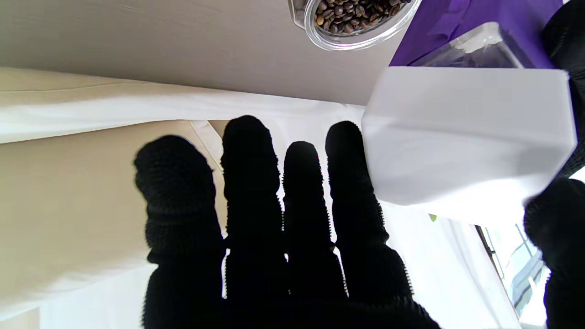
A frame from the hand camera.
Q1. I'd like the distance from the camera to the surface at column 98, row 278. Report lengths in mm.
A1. around 295mm

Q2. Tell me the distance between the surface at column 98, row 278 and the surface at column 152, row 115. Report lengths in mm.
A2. around 237mm

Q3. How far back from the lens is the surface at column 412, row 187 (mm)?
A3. around 106mm

